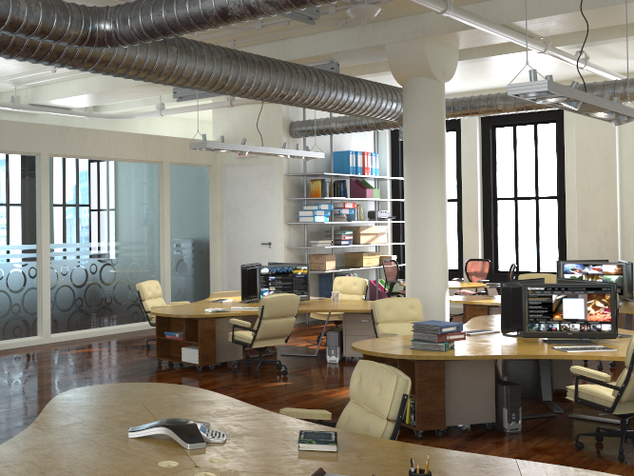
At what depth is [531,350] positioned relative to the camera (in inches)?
319

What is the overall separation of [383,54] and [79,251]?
5736mm

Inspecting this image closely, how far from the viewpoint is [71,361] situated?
444 inches

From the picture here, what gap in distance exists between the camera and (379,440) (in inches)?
184

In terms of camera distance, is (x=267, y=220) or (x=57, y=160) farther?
(x=267, y=220)

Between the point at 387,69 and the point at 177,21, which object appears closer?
the point at 177,21

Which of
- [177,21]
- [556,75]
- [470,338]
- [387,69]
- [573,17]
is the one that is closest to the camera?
[177,21]

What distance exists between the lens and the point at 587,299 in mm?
8634

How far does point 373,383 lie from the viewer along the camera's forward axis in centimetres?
534

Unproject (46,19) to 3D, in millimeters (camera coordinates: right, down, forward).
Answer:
(-2068, -1700, 6235)

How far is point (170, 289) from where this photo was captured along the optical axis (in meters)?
15.4

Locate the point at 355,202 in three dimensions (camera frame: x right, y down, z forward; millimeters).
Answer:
(733, -743, 18095)

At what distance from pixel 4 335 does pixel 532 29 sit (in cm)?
833

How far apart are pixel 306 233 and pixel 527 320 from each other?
7839 millimetres

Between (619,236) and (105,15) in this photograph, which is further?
(619,236)

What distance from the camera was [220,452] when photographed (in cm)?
428

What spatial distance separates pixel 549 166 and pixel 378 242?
8.02 metres

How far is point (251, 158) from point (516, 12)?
22.6 feet

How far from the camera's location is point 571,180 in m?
17.0

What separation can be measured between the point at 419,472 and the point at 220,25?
3785mm

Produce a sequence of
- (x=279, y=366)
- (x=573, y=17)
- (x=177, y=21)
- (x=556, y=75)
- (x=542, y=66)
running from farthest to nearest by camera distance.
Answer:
1. (x=556, y=75)
2. (x=542, y=66)
3. (x=279, y=366)
4. (x=573, y=17)
5. (x=177, y=21)

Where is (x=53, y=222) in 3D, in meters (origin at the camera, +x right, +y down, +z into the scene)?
(-4.18, -0.24, 13.08)

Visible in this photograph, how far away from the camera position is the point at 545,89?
7.08m
